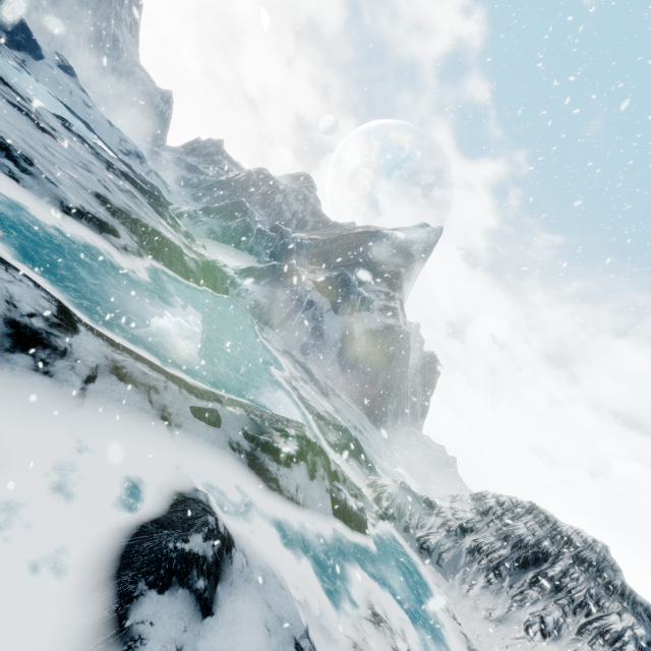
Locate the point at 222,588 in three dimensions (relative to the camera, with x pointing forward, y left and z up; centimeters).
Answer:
(405, 128, -327)

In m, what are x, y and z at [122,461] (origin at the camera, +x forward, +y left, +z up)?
(4.71, 2.94, -1.97)

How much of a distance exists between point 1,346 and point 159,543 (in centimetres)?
323

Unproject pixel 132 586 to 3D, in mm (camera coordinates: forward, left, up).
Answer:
(3186, 1886, -2553)

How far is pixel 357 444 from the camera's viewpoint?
52.1 ft

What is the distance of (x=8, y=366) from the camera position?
415cm

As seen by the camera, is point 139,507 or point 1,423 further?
point 139,507

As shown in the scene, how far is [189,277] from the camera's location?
17625 millimetres

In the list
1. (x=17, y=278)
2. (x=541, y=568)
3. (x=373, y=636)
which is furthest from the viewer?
(x=541, y=568)

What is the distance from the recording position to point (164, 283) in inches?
549

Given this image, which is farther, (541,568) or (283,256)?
(283,256)

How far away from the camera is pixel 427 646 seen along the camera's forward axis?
24.8ft

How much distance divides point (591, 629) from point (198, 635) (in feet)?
46.6

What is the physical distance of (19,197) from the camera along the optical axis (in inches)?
342

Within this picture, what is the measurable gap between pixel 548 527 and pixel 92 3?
119829 millimetres

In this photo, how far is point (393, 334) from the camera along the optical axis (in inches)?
1497

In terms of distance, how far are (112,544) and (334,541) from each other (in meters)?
5.79

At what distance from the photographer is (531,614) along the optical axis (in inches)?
435

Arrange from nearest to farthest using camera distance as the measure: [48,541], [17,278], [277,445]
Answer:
1. [48,541]
2. [17,278]
3. [277,445]

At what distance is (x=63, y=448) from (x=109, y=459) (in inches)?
23.9

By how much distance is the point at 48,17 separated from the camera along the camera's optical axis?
66.7m

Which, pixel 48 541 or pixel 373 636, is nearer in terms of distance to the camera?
pixel 48 541

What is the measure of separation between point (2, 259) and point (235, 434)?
17.3 feet
